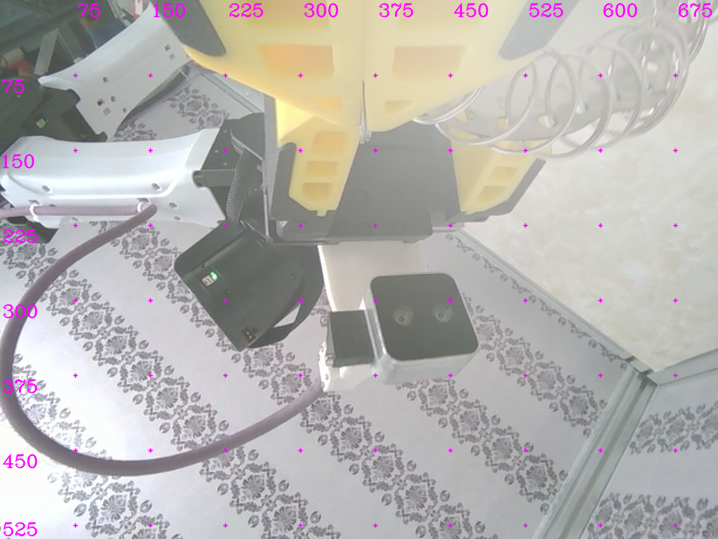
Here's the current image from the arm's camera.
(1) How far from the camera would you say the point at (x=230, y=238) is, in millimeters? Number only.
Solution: 273
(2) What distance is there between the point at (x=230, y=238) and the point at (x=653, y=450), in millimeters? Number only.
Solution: 606
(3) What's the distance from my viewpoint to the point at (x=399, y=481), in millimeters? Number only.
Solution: 616
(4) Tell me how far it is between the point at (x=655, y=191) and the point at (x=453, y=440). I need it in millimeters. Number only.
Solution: 424
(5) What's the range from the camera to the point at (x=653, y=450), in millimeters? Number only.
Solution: 571
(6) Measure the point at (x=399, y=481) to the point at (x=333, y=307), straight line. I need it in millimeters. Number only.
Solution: 515
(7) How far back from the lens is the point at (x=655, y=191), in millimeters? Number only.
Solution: 438
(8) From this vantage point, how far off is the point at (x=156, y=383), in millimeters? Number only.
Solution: 645
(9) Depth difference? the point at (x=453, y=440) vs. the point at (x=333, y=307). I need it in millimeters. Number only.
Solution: 456
